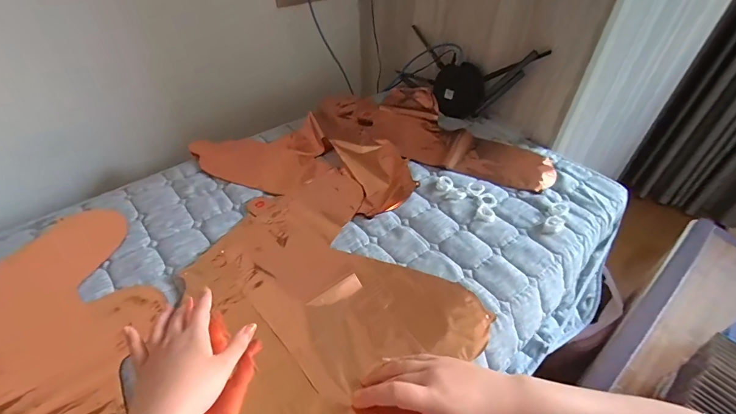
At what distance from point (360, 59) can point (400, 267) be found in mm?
722

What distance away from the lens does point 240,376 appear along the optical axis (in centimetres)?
41.9

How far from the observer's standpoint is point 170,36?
0.798 metres

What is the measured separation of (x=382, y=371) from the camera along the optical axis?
394 mm

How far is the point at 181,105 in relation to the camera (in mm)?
883

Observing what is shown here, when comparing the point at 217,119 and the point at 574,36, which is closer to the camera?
the point at 574,36

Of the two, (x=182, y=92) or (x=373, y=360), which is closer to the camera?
(x=373, y=360)

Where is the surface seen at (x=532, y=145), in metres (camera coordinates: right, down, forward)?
(0.331, -0.124, 0.725)

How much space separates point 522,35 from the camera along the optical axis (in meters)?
0.667

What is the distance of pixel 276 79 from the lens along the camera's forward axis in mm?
885

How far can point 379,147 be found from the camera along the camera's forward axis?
0.675 metres

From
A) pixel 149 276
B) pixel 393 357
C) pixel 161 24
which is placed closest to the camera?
pixel 393 357

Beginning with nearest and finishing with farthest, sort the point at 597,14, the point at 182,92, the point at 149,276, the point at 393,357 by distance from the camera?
the point at 393,357
the point at 149,276
the point at 597,14
the point at 182,92

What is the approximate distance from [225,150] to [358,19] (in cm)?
53.3

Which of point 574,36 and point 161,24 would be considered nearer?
point 574,36

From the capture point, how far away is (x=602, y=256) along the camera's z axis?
713mm

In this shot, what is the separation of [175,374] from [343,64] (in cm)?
93.2

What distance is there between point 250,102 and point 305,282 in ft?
1.894

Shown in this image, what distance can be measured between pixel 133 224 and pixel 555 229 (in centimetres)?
66.1

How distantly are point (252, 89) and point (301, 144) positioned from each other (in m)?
0.283

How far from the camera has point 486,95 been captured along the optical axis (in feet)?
2.516

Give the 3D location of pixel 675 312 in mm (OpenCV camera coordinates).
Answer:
(871, 297, 1014)

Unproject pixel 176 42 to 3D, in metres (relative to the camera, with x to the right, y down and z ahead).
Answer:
(-0.422, -0.362, 0.806)
